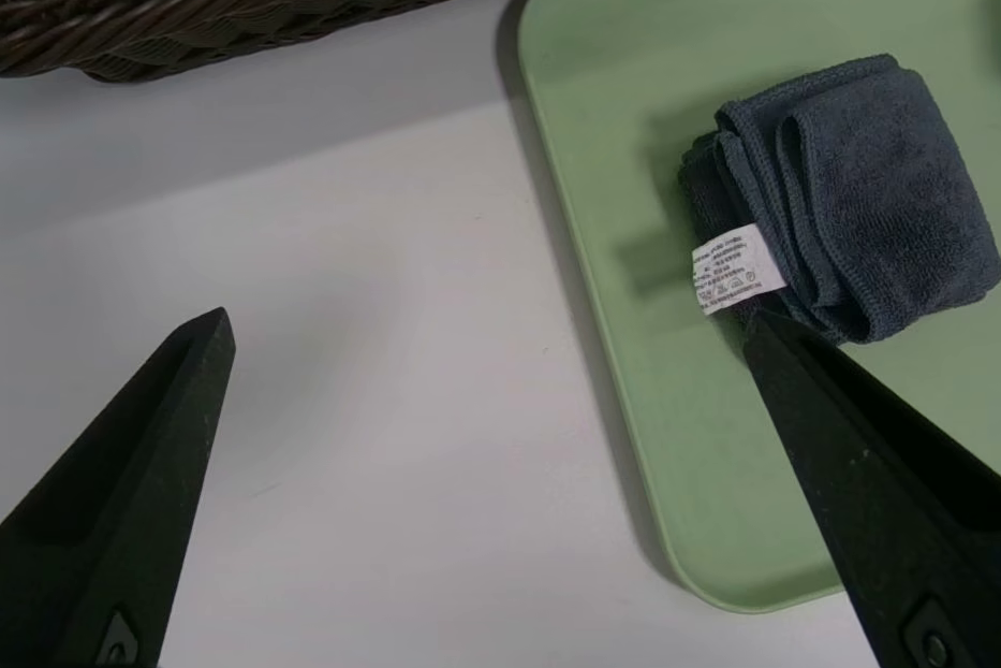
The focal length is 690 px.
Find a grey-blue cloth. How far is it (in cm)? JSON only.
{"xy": [826, 164], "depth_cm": 23.8}
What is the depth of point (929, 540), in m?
0.076
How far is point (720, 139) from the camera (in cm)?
24.6
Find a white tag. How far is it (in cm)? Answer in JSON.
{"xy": [735, 266], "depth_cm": 24.8}
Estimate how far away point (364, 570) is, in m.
0.278
